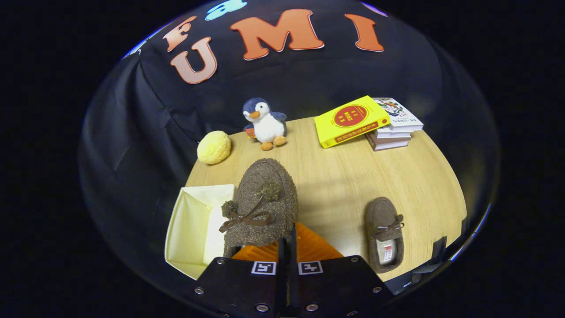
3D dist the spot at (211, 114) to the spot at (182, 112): 240 mm
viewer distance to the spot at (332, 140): 469 mm
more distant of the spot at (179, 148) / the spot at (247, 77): the spot at (179, 148)
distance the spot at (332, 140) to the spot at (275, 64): 472 mm
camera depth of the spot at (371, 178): 384 mm
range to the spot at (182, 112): 742 mm
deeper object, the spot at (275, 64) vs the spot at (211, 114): the spot at (211, 114)
